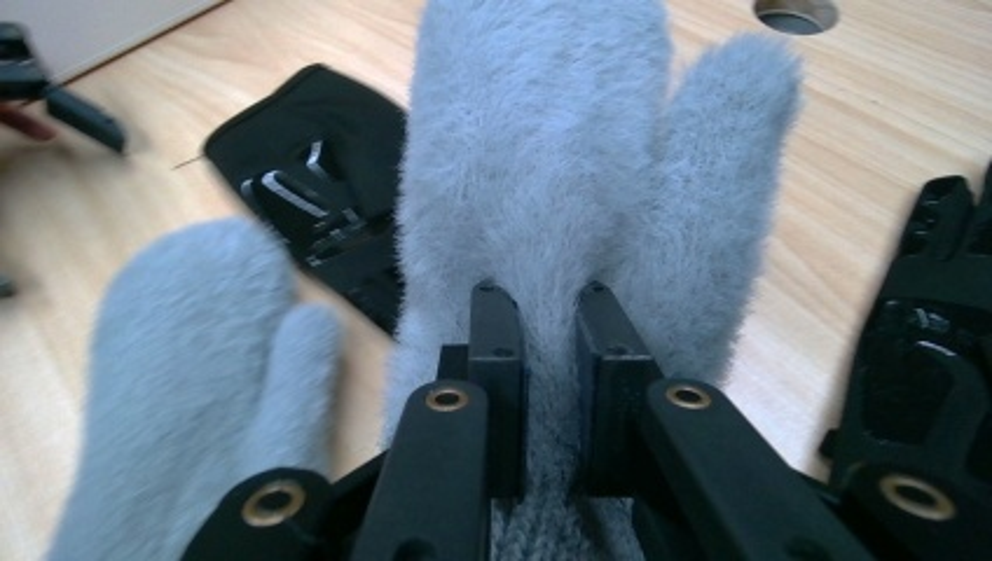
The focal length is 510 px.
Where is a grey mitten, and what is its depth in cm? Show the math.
Pixel: (211, 356)
Edge pixels: (92, 378), (326, 425)
Size in pixels = √((326 − 92)² + (425 − 378)²) = 239 px
True size ≈ 8.9 cm
Distance from the camera = focal length × true size ÷ size in pixels = 510 × 8.9 ÷ 239 = 19.0 cm
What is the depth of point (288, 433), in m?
0.187
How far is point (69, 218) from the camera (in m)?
0.272
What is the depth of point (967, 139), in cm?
25.9
